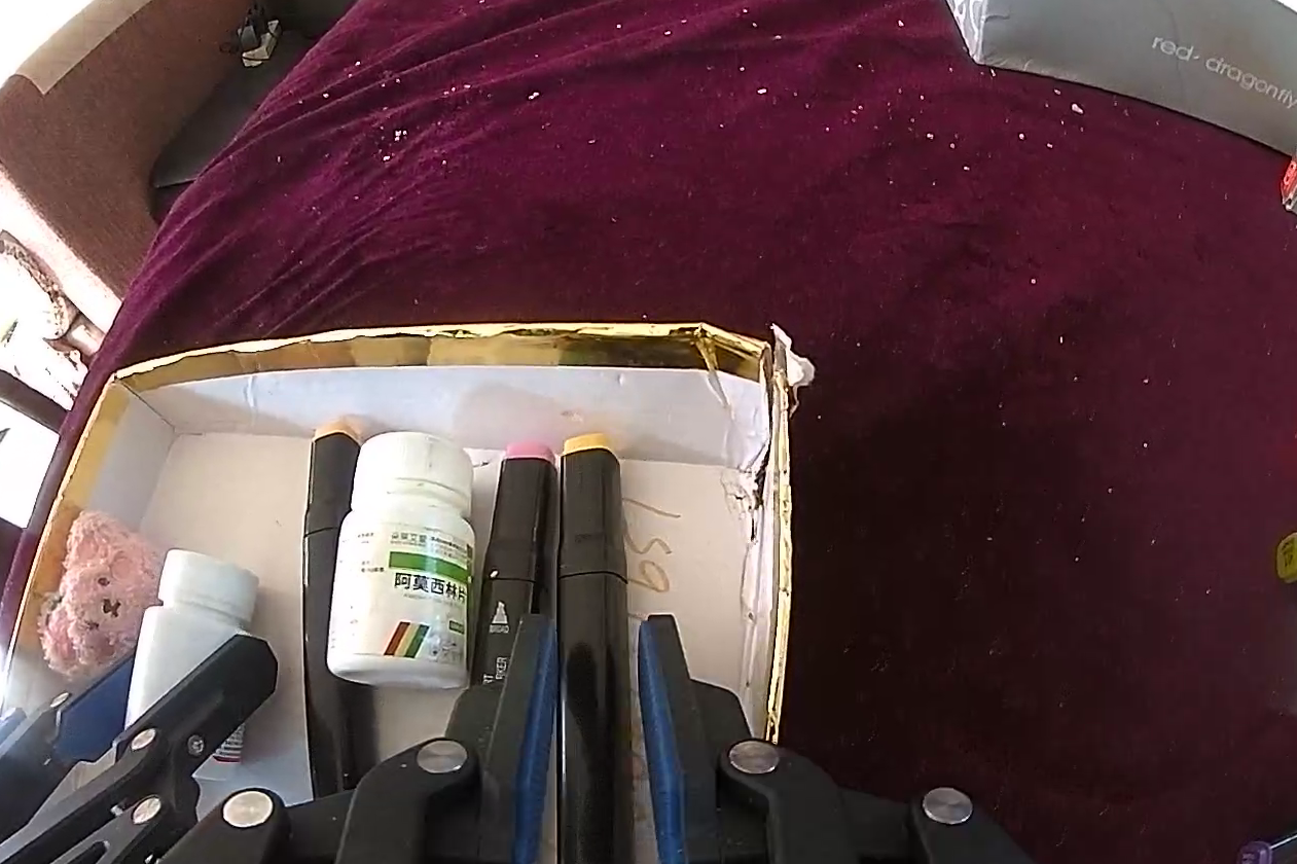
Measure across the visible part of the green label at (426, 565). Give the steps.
Actual size ≈ 1.8 cm
Edge pixels: (388, 557), (468, 574)
Apparent size = √((468 − 388)² + (574 − 557)²) = 82 px
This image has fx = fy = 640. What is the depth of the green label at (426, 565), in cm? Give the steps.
Distance from the camera = focal length × actual size ÷ apparent size = 640 × 1.8 ÷ 82 = 14.0 cm
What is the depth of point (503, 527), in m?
0.146
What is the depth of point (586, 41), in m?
0.263
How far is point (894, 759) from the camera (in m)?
0.117
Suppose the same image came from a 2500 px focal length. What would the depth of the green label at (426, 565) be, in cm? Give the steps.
Distance from the camera = focal length × actual size ÷ apparent size = 2500 × 1.8 ÷ 82 = 54.9 cm
